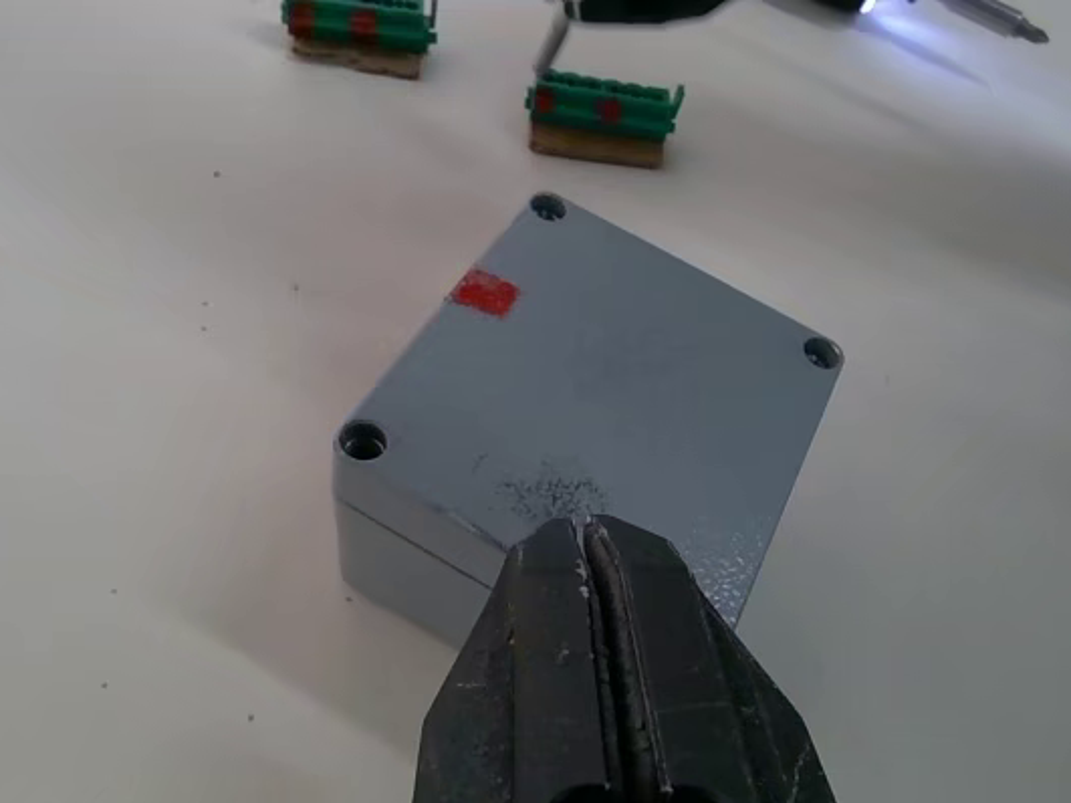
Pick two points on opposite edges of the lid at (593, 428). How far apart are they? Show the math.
Actual size ≈ 7.0 cm
Opposite edges: (420, 335), (775, 526)
Size in pixels = √((775 − 420)² + (526 − 335)²) = 403 px
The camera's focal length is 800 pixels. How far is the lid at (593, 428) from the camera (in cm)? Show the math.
Depth = focal length × actual size ÷ size in pixels = 800 × 7.0 ÷ 403 = 13.9 cm
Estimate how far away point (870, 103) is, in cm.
30.2
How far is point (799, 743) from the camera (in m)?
0.064
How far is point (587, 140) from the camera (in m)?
0.253
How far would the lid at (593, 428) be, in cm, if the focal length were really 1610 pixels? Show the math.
Depth = focal length × actual size ÷ size in pixels = 1610 × 7.0 ÷ 403 = 28.0 cm
